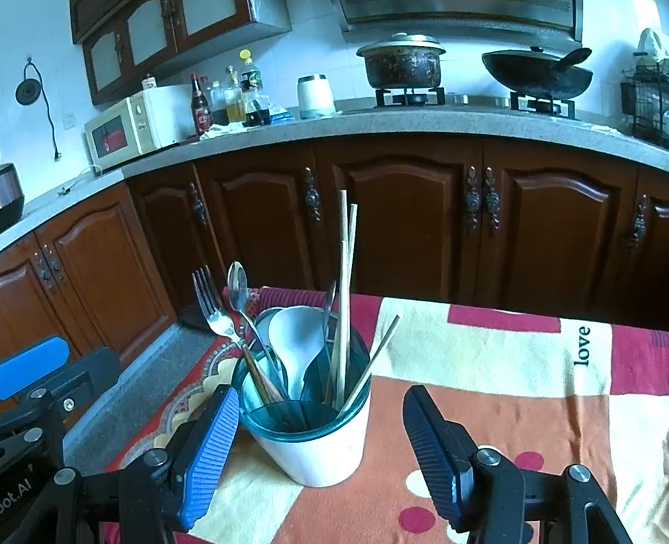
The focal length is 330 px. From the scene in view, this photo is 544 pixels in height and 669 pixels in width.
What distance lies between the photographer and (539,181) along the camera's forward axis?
61.5 centimetres

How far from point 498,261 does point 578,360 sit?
447mm

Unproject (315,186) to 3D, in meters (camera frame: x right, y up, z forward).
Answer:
(-0.046, 0.219, 0.830)

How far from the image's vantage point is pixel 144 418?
978mm

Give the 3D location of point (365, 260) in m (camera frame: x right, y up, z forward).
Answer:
(0.082, 0.031, 0.891)

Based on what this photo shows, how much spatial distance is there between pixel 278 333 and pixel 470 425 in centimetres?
23.5

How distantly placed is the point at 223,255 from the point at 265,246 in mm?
187

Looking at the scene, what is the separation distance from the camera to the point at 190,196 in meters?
0.982

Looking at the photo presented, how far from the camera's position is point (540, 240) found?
675mm

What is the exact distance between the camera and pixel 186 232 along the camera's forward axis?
3.514 ft

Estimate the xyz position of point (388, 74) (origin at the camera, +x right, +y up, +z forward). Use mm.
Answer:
(151, 538, 775)

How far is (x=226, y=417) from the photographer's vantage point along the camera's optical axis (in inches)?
3.91

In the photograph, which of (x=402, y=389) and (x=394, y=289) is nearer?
(x=402, y=389)

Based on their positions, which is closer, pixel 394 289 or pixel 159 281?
pixel 394 289

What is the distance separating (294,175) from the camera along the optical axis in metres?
0.834

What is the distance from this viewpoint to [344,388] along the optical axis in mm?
275

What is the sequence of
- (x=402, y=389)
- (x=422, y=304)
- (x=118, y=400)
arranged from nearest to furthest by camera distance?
(x=402, y=389), (x=422, y=304), (x=118, y=400)

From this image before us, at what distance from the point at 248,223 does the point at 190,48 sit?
0.803 m

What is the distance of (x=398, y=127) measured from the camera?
0.665m

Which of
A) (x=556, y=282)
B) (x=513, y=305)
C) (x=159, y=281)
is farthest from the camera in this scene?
(x=159, y=281)

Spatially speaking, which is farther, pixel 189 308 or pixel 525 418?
pixel 189 308

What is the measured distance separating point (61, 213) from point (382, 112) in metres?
1.028

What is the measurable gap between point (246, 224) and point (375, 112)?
503mm
